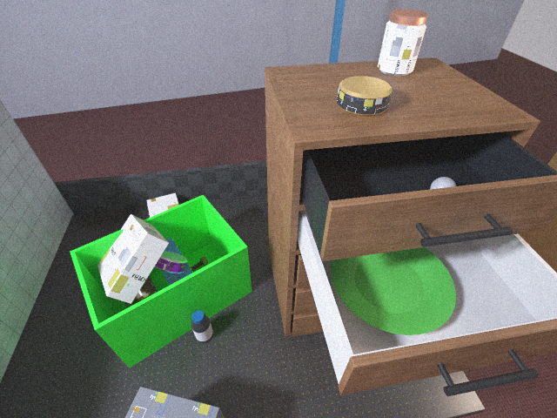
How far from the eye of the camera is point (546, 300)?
0.475m

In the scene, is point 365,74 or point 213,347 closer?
point 365,74

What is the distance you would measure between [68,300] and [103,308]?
244mm

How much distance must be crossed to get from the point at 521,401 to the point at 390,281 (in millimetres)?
1303

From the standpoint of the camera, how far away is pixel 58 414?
720 mm

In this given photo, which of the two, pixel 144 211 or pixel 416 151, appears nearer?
pixel 416 151

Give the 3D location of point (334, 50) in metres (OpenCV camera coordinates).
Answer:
(0.415, -1.166, 2.254)

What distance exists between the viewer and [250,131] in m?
2.889

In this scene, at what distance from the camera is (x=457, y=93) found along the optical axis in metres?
0.556

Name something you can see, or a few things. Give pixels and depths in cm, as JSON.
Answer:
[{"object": "jar", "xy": [402, 42], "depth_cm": 57.0}, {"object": "can", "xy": [171, 262], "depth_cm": 79.2}, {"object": "bottle", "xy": [202, 327], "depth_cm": 78.8}, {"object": "plate", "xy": [397, 290], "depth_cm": 52.9}]

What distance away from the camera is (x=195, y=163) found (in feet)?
8.250

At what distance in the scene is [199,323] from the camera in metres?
0.780

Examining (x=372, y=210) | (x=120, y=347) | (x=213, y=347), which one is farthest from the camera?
(x=213, y=347)

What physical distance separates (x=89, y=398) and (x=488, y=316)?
2.919 feet

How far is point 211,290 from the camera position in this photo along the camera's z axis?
821 mm

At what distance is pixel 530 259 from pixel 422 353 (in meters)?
0.289

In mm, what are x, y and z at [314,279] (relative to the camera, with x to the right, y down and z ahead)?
(59, 115, 502)

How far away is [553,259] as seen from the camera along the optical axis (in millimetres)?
1683
